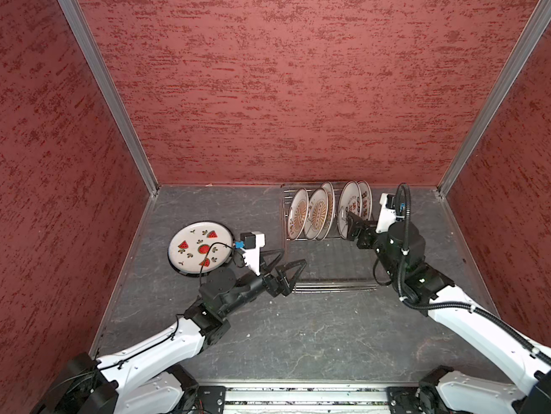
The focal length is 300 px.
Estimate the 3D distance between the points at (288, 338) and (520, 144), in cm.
87.7
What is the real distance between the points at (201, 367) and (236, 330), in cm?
13.2
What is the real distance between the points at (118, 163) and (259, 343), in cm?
74.8
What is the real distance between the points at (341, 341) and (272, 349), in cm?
19.6
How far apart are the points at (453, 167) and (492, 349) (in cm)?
87.4
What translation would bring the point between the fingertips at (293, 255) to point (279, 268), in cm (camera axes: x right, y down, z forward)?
-3.3, 1.5, -9.4
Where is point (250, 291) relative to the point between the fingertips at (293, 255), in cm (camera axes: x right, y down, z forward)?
-9.6, 6.8, -7.3
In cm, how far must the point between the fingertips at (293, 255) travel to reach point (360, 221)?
17.6
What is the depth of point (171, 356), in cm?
53.2
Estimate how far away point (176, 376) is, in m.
0.655
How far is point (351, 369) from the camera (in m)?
0.808
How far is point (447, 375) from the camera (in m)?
0.656
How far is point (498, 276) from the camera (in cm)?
96.5
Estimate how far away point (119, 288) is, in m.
1.005
